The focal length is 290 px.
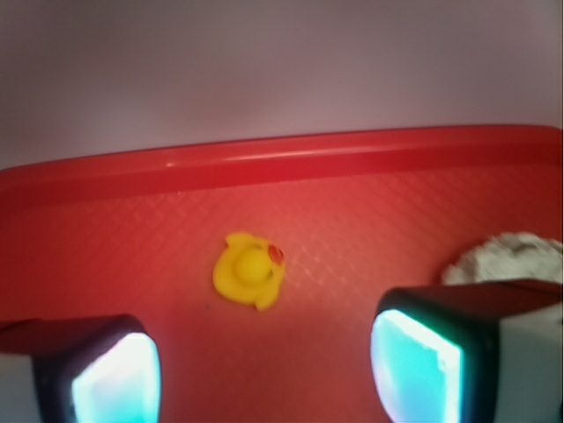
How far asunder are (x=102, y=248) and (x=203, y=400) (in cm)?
9.5

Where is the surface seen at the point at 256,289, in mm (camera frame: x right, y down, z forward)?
(-6, 38, 148)

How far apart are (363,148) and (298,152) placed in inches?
1.48

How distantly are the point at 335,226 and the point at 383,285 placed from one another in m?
0.041

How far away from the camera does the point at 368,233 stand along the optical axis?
162mm

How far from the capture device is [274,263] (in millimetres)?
152

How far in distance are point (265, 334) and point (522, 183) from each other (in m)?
0.186

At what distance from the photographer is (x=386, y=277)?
15.7 centimetres

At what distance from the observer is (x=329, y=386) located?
0.144m

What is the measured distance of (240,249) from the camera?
152 millimetres

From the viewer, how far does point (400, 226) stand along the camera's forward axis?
0.537 ft

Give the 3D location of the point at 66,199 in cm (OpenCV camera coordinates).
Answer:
(-11.4, -0.9, 15.8)

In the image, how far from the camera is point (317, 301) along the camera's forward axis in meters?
0.153

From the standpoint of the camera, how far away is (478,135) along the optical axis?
0.171 metres

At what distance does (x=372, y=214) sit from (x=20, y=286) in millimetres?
200

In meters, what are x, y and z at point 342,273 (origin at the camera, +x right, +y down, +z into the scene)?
(0.040, 0.031, 0.157)

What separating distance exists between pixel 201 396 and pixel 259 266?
0.071 meters

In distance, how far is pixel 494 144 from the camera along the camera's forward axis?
6.72 inches
